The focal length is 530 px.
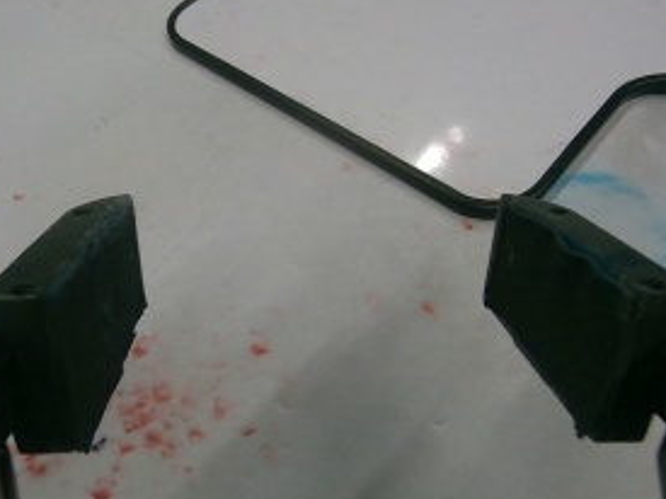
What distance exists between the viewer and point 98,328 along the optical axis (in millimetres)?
86

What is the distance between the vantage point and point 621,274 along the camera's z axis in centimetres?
8.4

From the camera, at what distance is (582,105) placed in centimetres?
29.5

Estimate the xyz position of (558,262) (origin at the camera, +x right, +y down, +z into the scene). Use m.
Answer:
(0.040, 0.002, 0.097)

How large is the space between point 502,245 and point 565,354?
2.8 centimetres

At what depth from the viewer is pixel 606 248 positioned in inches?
3.63

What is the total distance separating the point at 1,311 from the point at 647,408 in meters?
0.098

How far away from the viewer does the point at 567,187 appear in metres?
0.262

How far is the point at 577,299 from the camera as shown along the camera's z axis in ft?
0.300

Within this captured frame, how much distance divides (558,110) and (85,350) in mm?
280

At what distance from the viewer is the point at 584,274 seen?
0.295ft

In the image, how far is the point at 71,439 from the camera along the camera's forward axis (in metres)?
0.077

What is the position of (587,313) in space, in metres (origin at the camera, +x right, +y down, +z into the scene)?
(0.041, 0.011, 0.089)

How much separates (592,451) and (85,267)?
0.622 ft

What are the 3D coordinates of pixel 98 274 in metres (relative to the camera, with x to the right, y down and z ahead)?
(-0.040, 0.004, 0.087)

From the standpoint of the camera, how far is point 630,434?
8.6 centimetres

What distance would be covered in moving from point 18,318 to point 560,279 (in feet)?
0.288

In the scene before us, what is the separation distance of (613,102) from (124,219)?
0.925 ft
